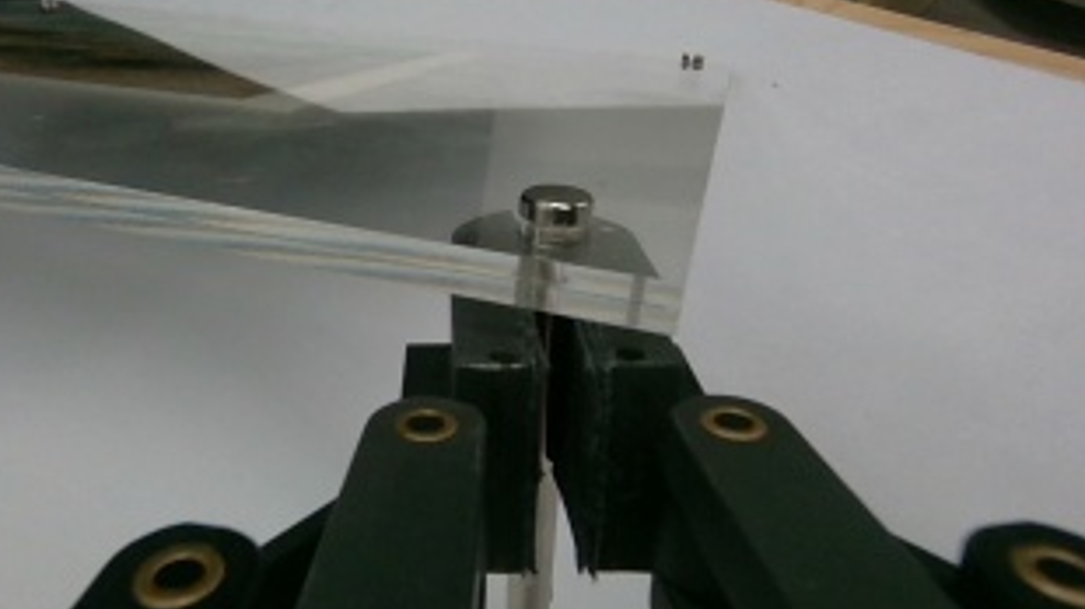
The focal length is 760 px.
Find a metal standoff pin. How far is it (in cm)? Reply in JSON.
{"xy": [554, 204], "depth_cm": 10.8}
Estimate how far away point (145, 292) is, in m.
0.222
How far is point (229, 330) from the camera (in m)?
0.208
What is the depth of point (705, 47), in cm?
30.0
